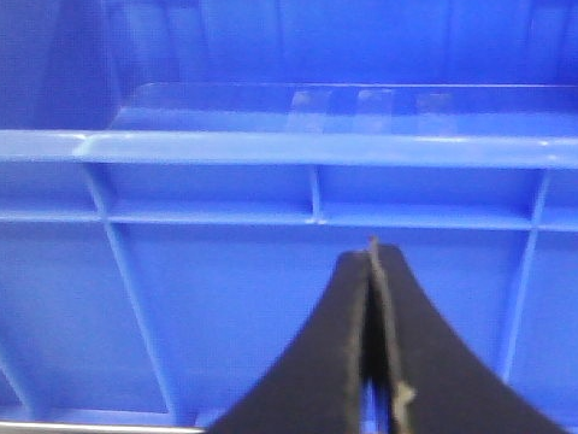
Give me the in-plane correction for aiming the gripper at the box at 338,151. left: 0.009 meters, up: 0.006 meters
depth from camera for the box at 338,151 approx. 0.170 meters
